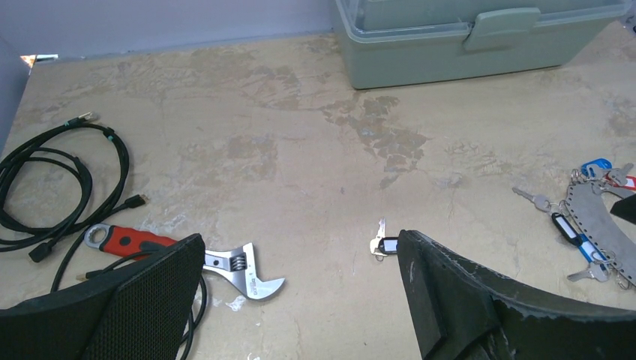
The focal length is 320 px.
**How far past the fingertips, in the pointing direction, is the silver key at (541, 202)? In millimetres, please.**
~191 mm.

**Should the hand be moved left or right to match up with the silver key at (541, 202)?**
Right.

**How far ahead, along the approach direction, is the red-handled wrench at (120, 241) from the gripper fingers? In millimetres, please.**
~126 mm.

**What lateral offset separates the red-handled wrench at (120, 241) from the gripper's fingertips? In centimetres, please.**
Left: 23.9 cm.

